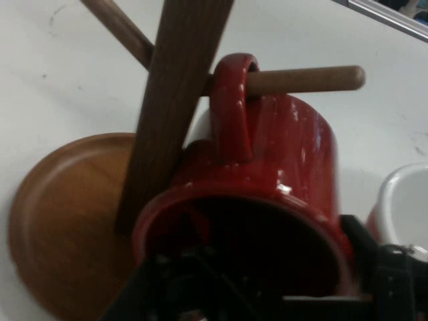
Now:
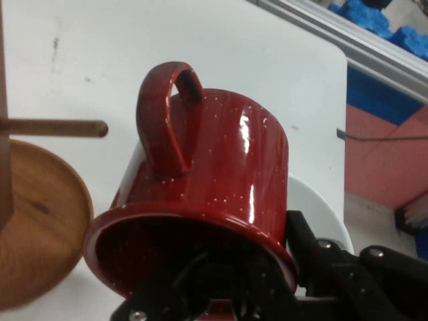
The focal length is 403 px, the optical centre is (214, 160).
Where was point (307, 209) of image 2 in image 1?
out of view
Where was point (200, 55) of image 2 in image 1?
[313, 58]
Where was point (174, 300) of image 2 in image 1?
on the gripper
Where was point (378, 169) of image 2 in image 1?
out of view
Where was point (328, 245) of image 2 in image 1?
on the gripper
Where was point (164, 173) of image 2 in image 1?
moved
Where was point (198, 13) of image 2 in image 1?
[302, 19]
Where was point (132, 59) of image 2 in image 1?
hidden
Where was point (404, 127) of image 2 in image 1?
out of view
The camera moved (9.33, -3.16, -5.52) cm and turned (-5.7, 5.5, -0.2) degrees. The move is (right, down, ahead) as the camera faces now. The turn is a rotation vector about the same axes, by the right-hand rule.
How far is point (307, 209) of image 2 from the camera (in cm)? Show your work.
Same point in image 1: out of view, so can't triangulate
Estimated depth ≈ 38.9 cm
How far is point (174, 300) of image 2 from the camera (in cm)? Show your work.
Same point in image 1: it moves with the camera, so can't triangulate
Estimated depth ≈ 11.0 cm
